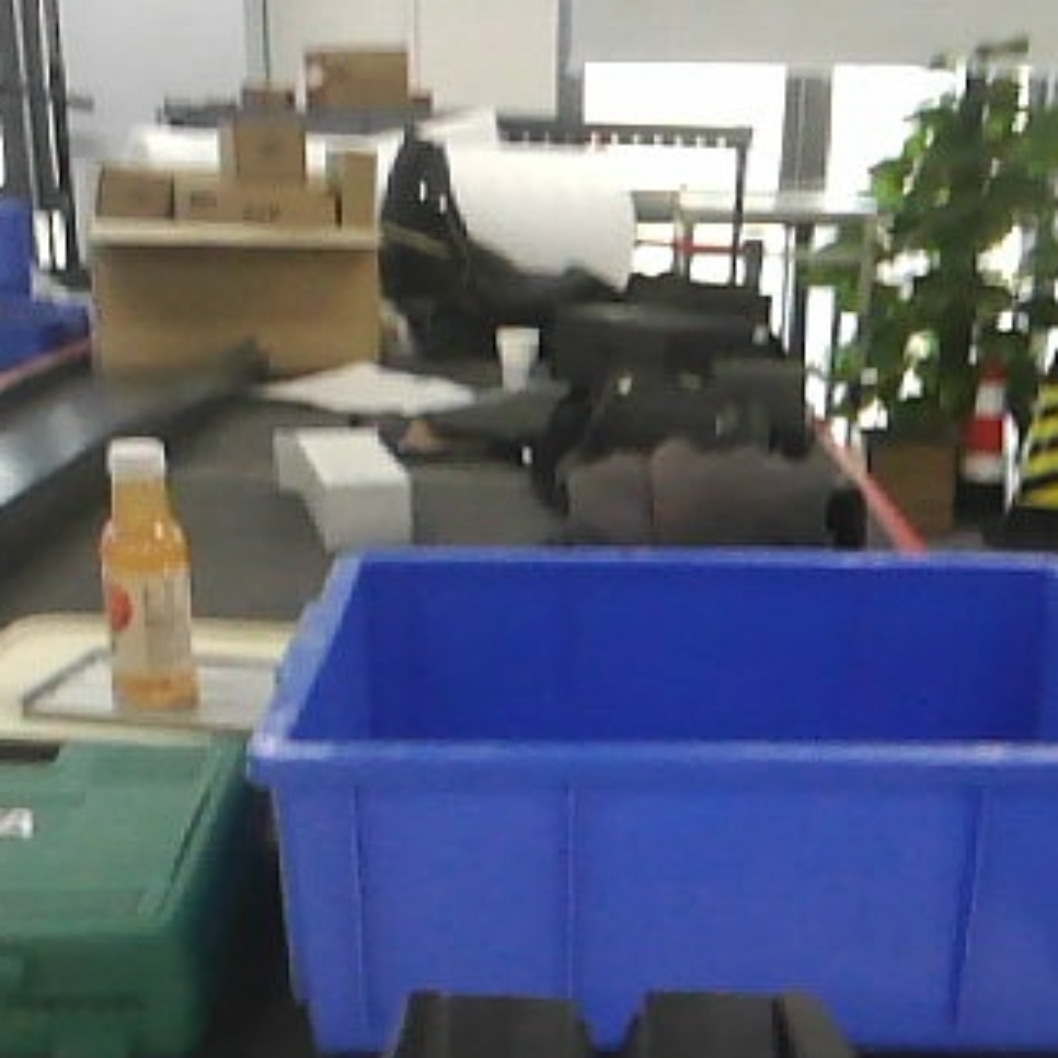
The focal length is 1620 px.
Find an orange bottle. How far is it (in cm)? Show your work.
Position in the image: (139, 540)
Edge pixels: (138, 437), (153, 706)
Span in pixels = sqrt((153 - 138)**2 + (706 - 437)**2) = 269 px
Physical span ~ 19.9 cm
Distance from the camera = focal length * physical span / span in pixels = 1620 * 19.9 / 269 = 119.8 cm
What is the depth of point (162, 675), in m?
1.217
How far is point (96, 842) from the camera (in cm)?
85.3
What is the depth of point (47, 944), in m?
0.764
